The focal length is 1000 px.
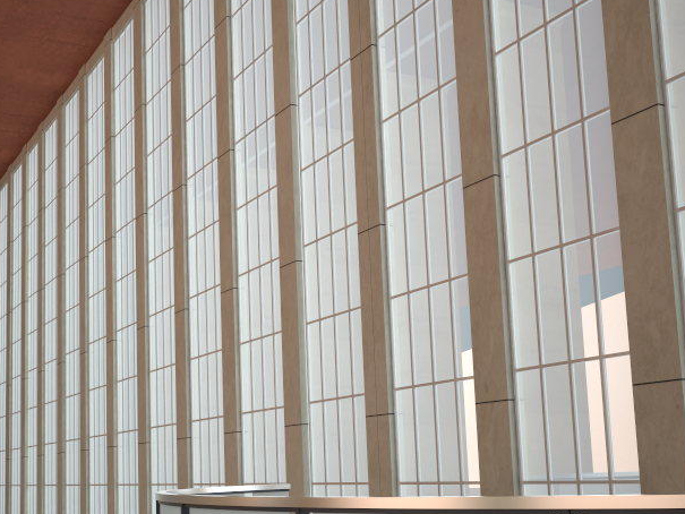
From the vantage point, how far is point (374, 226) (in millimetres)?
18874

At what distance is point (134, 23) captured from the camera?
3253 centimetres

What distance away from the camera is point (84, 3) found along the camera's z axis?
3303 cm

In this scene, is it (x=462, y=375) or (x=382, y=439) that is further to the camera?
(x=382, y=439)

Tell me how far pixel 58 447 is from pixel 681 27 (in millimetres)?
30919

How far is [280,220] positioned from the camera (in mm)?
22348

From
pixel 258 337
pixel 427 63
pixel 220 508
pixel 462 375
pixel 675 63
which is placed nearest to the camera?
pixel 220 508

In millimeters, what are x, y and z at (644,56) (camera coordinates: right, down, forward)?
(3878, -2570, 13436)

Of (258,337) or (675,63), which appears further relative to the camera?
(258,337)

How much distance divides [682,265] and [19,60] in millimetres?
30088

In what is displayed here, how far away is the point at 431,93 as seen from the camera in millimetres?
17775

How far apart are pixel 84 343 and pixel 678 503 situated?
31.7m

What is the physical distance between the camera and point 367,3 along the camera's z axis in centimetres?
1969

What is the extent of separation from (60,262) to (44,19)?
32.1 feet

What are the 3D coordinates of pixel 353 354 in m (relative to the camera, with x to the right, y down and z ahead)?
(0.22, 1.91, 19.47)

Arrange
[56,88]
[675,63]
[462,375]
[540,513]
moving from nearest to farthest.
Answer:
1. [540,513]
2. [675,63]
3. [462,375]
4. [56,88]

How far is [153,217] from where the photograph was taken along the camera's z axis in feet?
99.2

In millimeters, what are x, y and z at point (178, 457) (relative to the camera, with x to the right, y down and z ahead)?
(-4476, 5479, 26816)

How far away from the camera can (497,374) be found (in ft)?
50.7

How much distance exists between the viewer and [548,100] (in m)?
15.2

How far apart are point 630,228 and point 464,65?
4726 millimetres

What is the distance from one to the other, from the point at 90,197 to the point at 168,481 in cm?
1295
